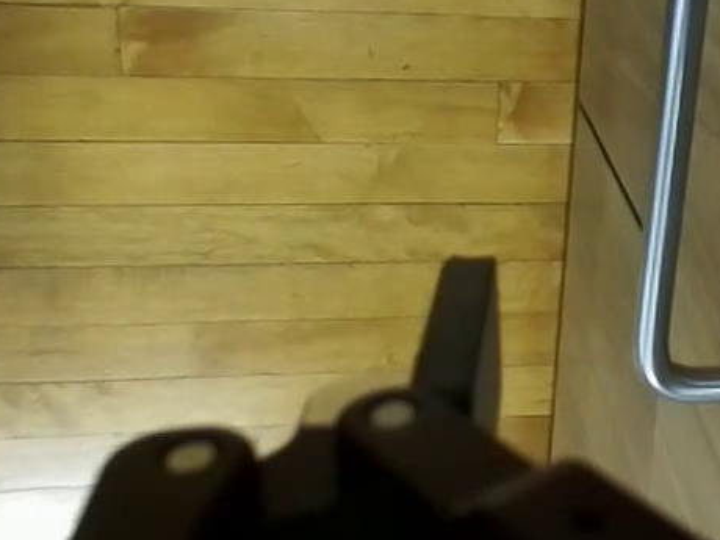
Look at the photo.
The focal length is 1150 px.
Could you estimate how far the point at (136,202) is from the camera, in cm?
Estimated at 102.0 centimetres.
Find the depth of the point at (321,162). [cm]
About 100.3 centimetres.
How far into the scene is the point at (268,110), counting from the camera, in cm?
Roughly 98.2 centimetres from the viewpoint.
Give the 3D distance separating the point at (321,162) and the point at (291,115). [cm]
approx 4.9 centimetres
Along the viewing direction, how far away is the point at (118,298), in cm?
Roughly 106.2 centimetres.
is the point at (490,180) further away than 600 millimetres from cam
yep
